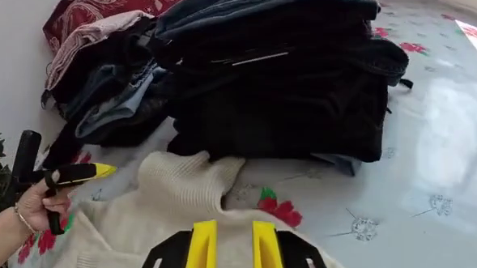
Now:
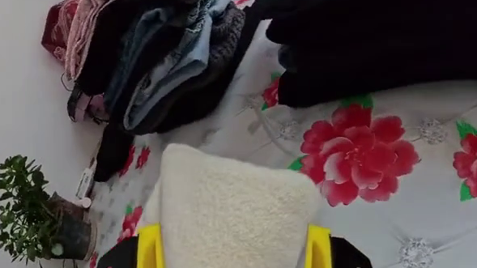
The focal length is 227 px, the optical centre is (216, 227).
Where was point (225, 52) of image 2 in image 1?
[155, 104]
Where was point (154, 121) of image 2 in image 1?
[97, 137]
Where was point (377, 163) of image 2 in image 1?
hidden
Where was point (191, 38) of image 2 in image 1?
[130, 91]
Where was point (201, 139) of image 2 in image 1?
[123, 162]
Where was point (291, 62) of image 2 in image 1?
[177, 129]
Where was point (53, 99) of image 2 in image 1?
[34, 81]
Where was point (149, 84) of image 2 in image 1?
[97, 112]
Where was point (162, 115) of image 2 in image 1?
[103, 135]
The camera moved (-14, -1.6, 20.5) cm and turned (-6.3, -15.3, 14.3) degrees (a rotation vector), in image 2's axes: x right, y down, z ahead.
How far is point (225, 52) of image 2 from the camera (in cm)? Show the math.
Same point in image 1: (155, 104)
Lens distortion: too large to triangulate
Depth by eye ≈ 42.2 cm
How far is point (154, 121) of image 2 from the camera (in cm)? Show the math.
Same point in image 1: (97, 137)
Lens distortion: too large to triangulate
Depth by eye ≈ 59.8 cm
